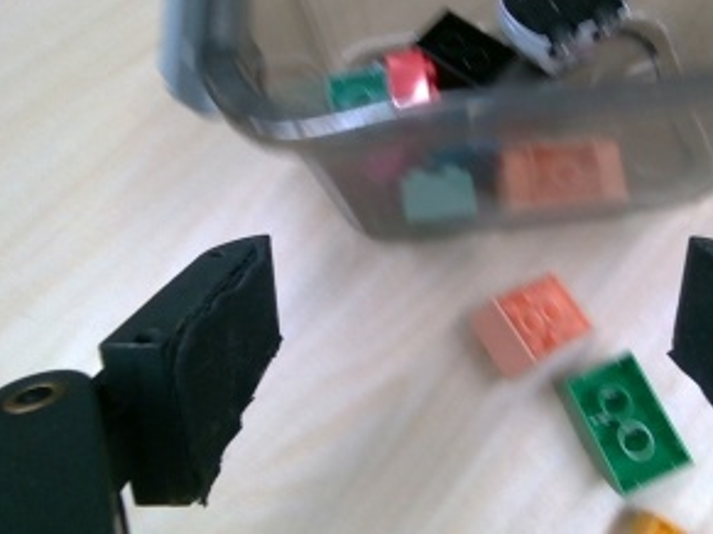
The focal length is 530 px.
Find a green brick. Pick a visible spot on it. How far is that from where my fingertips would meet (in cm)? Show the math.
Where the fingertips would meet: at (476, 275), depth ≈ 11.4 cm
Green brick: at (628, 434), depth ≈ 21.9 cm
Ahead = object depth − fingertip depth = 21.9 − 11.4 = 10.5 cm
Right of the fingertips ≈ 7.2 cm
Down from the fingertips ≈ 7.3 cm
Straight-line distance = √(ahead² + right² + down²) = √(10.5² + 7.2² + 7.3²) = 14.7 cm
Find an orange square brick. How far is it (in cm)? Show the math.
Position in the image: (530, 319)
Edge pixels: (510, 292), (549, 354)
Size in pixels = √((549 − 510)² + (354 − 292)²) = 73 px
Actual size ≈ 3.1 cm
Distance from the camera = focal length × actual size / size in pixels = 530 × 3.1 / 73 = 22.5 cm
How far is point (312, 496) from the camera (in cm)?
22.8
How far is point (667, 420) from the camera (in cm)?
21.3
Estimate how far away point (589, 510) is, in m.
0.22
